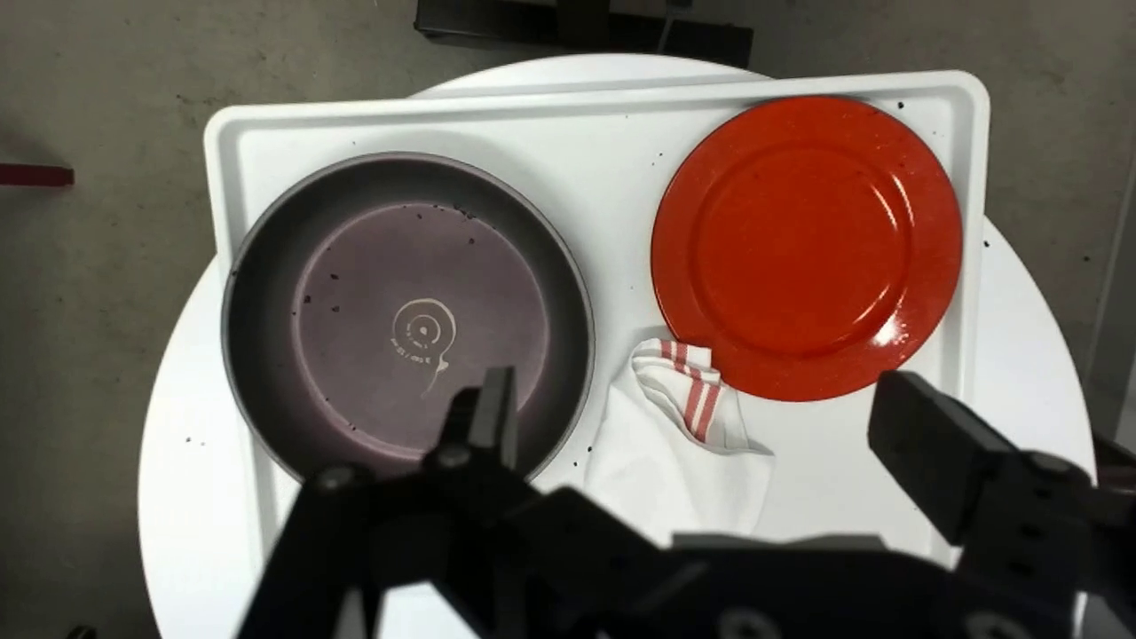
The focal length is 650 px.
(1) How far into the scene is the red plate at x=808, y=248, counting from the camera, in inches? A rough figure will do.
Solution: 22 inches
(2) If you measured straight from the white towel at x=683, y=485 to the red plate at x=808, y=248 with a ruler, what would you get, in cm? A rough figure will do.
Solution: 24 centimeters
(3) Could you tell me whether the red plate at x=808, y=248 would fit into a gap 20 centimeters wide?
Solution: nope
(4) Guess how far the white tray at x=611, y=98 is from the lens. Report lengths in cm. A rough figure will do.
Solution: 54 centimeters
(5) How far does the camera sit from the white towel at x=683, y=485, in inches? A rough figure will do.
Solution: 24 inches
